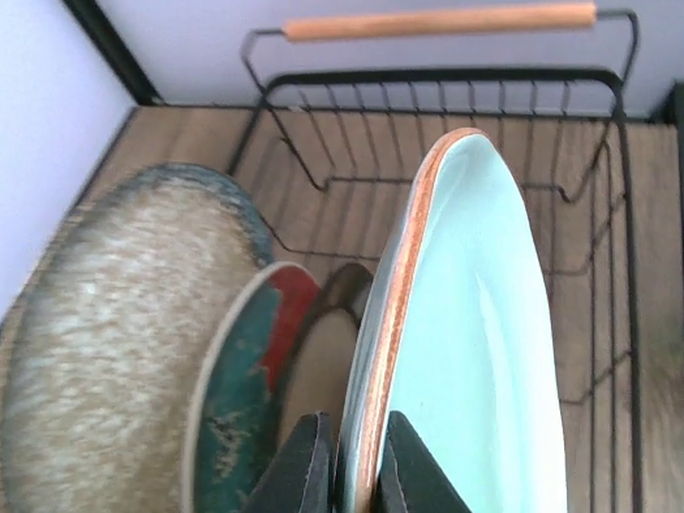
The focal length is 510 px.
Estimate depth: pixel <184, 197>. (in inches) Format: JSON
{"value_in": 13.5}

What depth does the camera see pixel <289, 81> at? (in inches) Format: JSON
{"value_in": 18.8}

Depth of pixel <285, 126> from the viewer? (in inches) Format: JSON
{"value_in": 26.1}

